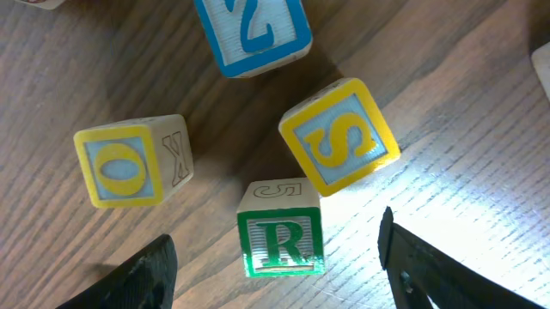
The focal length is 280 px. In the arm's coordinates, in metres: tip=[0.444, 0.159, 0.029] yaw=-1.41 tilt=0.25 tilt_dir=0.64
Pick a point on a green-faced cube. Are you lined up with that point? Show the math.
Green-faced cube: pixel (279, 209)
Going straight down, the gripper lands at: (273, 247)
Offset right in the picture ≈ 0.002 m
Offset up in the picture ≈ 0.015 m
Picture right, in the arm's axes = (cos(yaw), sin(yaw)) = (cos(-1.41), sin(-1.41)) = (0.160, -0.987)
Picture up, in the arm's axes = (-sin(yaw), cos(yaw)) = (0.987, 0.160)
Move = offset right × picture right + offset up × picture up = 0.002 × (0.160, -0.987) + 0.015 × (0.987, 0.160) = (0.015, 0.000) m
Goal = tip + move = (0.444, 0.159) + (0.015, 0.000) = (0.459, 0.159) m
Distance to move = √(0.015² + 0.000²) = 0.015 m
Lined up (within 0.02 m)? 0.015 < 0.02, so yes
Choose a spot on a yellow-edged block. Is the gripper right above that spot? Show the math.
Yellow-edged block: pixel (335, 131)
Going straight down, the gripper lands at: (273, 247)
Offset right in the picture ≈ 0.019 m
Offset up in the picture ≈ 0.042 m
Picture right, in the arm's axes = (cos(yaw), sin(yaw)) = (cos(-1.41), sin(-1.41)) = (0.160, -0.987)
Picture up, in the arm's axes = (-sin(yaw), cos(yaw)) = (0.987, 0.160)
Move = offset right × picture right + offset up × picture up = 0.019 × (0.160, -0.987) + 0.042 × (0.987, 0.160) = (0.044, -0.012) m
Goal = tip + move = (0.444, 0.159) + (0.044, -0.012) = (0.488, 0.147) m
Distance to move = √(0.044² + (-0.012)²) = 0.046 m
Lined up (within 0.02 m)? 0.046 ≥ 0.02, so no
